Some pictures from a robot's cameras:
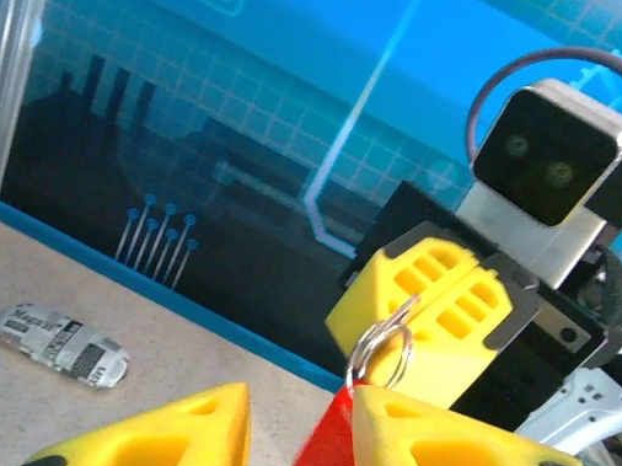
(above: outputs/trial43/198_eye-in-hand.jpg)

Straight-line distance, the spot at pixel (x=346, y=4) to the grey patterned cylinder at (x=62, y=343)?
roughly 558 millimeters
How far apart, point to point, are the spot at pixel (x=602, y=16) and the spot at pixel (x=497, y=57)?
roughly 129 millimeters
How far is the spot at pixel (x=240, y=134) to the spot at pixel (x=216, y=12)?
roughly 170 millimeters
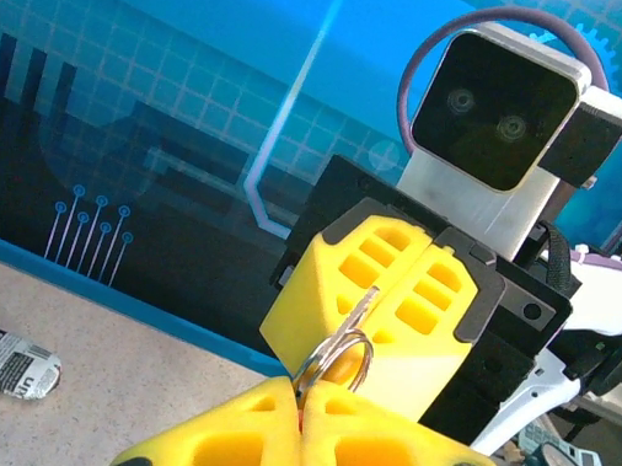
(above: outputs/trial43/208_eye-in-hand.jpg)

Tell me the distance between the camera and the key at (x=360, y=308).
roughly 113 millimeters
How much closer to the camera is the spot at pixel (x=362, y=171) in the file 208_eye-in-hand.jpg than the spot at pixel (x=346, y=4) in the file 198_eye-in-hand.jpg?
456 millimeters
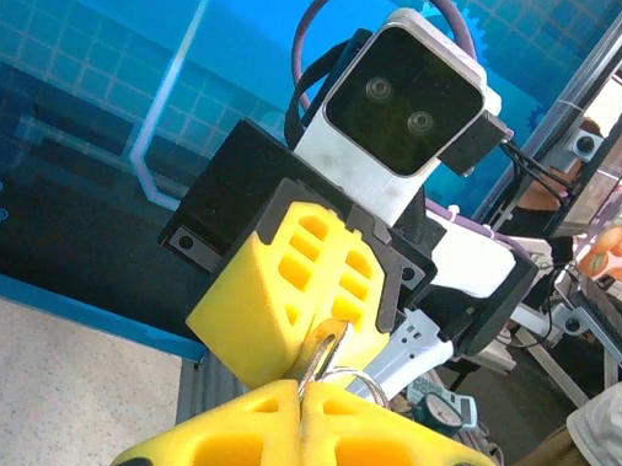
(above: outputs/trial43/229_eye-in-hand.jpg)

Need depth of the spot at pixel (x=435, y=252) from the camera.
roughly 371 millimeters
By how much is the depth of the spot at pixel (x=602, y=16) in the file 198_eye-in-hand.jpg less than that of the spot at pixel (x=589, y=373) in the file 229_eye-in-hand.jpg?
2658 millimeters
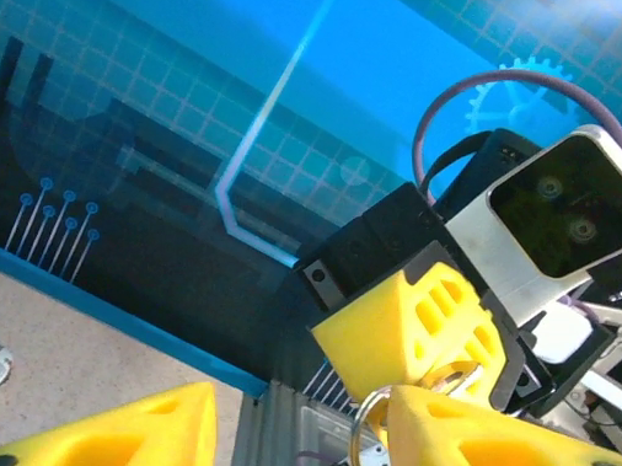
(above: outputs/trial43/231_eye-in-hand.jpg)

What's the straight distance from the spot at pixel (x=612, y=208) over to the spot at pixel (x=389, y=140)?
roughly 531 millimeters
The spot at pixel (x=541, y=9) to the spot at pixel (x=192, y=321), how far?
roughly 671 millimeters
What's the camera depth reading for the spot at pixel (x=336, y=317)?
roughly 146 millimeters
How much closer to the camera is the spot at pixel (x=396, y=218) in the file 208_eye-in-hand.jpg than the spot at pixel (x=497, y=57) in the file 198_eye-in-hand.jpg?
477 millimeters
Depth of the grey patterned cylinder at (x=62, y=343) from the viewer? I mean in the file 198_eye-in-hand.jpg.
roughly 554 millimeters
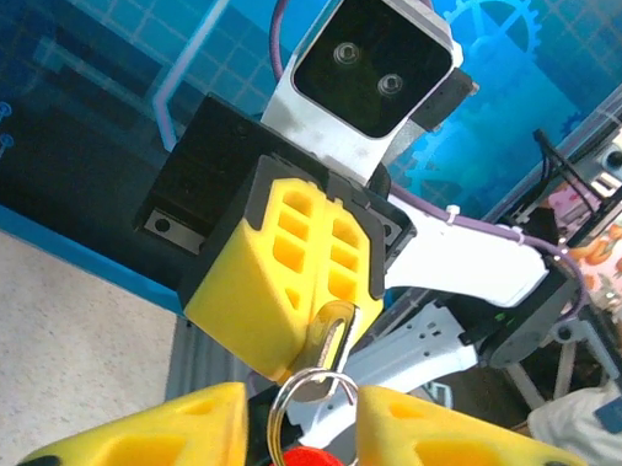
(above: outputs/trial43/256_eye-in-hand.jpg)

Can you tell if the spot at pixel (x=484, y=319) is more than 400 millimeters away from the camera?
yes
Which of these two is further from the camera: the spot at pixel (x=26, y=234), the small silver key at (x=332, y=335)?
the spot at pixel (x=26, y=234)
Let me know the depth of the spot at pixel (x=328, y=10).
roughly 149 millimeters
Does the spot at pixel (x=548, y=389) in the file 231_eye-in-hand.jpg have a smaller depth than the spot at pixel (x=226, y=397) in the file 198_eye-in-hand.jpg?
no
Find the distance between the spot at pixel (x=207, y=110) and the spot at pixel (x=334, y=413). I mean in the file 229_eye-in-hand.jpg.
roughly 619 millimeters
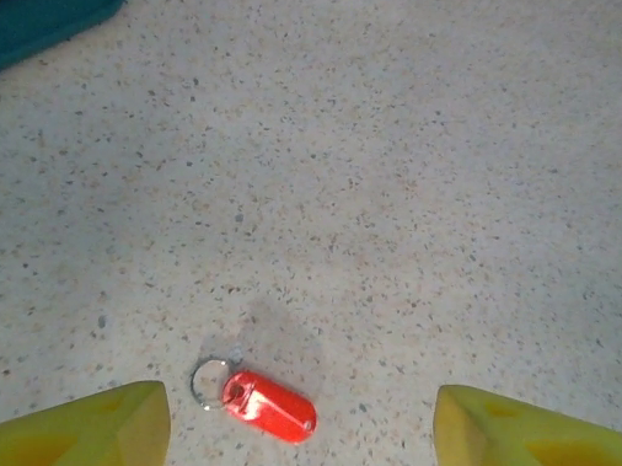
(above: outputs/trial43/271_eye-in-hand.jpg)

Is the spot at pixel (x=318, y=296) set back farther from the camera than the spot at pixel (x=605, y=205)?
no
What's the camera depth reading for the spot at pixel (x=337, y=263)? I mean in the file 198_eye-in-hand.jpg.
roughly 763 millimeters
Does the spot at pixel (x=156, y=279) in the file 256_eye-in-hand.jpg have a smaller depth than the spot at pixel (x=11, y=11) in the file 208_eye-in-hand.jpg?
no
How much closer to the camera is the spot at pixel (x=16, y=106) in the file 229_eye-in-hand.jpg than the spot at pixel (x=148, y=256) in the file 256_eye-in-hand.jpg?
135 millimeters
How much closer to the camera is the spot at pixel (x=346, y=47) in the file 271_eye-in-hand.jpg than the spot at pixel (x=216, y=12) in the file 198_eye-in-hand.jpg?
332 millimeters
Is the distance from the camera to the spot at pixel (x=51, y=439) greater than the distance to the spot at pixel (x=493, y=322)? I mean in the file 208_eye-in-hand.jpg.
yes
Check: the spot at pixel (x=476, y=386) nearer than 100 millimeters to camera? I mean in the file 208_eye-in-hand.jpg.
no
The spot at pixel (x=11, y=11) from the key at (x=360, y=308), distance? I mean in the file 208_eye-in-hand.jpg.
roughly 715 millimeters
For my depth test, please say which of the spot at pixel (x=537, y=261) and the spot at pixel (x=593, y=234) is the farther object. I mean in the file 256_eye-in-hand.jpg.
the spot at pixel (x=593, y=234)
